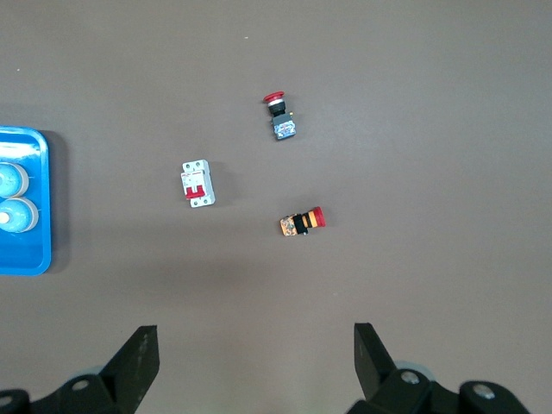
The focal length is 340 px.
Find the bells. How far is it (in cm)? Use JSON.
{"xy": [10, 180], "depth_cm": 57.4}
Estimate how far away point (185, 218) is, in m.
0.618
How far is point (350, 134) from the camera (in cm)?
60.1
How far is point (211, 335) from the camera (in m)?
0.647
